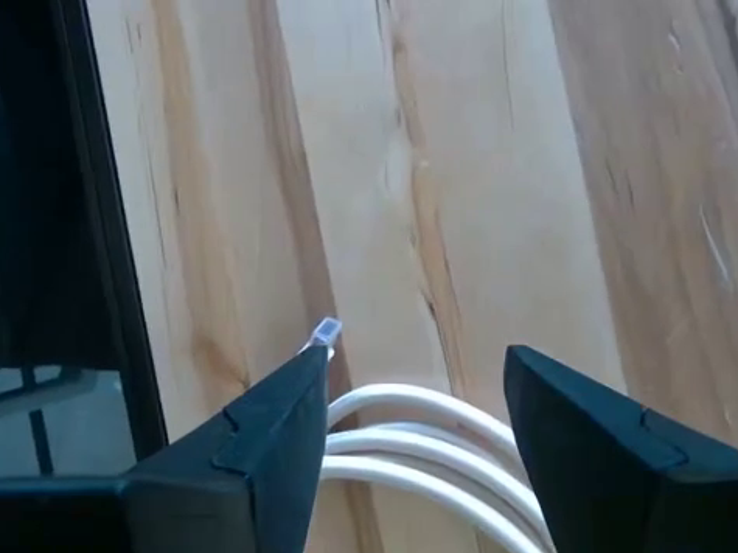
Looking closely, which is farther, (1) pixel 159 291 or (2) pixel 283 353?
(1) pixel 159 291

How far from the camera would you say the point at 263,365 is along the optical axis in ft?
0.660

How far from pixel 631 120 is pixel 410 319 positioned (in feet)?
0.292

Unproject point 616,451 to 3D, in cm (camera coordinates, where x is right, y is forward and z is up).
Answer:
(3.3, 6.6, -2.3)

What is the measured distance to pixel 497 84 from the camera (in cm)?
15.4

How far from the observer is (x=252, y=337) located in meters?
0.203

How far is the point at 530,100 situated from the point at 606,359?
8.0cm

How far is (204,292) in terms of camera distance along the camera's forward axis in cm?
21.0

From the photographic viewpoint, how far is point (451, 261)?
0.164m

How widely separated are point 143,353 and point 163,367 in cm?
1.1

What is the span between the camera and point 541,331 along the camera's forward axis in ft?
0.504

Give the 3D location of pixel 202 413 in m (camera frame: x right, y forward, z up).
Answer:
(-0.071, 0.216, -0.059)

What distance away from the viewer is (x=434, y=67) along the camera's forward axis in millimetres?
162

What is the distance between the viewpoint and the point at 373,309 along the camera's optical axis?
177 mm

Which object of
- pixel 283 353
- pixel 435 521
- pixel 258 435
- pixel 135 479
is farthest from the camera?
pixel 283 353

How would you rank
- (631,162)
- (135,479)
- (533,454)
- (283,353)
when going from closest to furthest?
(135,479), (533,454), (631,162), (283,353)

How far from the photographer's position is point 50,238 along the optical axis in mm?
485

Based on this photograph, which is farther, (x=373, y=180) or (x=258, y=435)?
(x=373, y=180)

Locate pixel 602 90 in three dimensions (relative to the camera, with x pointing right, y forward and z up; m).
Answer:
(0.066, 0.142, 0.053)

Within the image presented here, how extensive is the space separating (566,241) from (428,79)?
0.223 feet

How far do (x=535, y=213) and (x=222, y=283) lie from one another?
0.408 feet

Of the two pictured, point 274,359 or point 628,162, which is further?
point 274,359

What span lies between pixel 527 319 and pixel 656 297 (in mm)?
36
